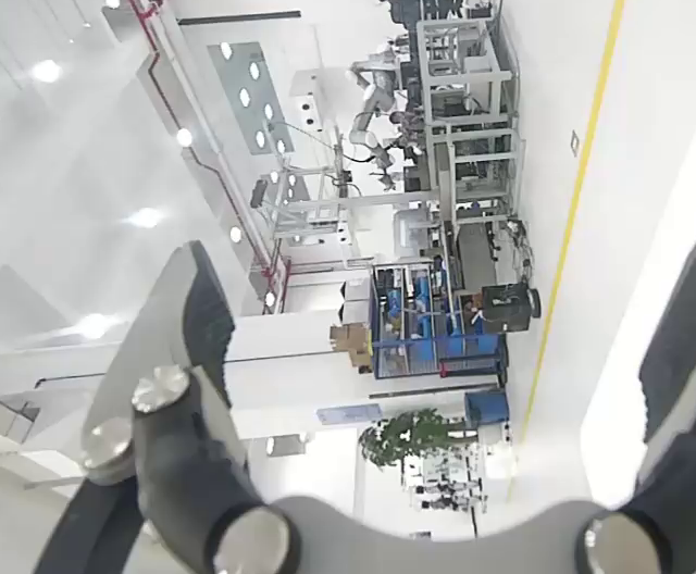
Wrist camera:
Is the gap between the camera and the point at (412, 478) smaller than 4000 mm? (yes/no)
No
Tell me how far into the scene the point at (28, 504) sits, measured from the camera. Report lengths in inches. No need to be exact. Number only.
226
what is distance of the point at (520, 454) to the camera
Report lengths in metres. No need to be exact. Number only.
4.94
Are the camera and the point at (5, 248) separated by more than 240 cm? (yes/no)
Yes
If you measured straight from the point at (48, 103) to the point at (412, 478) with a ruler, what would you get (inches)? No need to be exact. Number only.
234
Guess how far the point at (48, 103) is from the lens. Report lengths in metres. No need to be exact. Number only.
5.34
